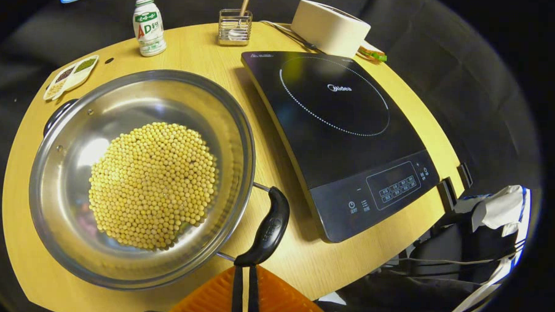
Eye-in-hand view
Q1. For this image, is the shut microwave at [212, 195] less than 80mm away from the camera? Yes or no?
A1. Not in view.

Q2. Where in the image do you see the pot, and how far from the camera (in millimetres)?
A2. [96, 150], 187mm

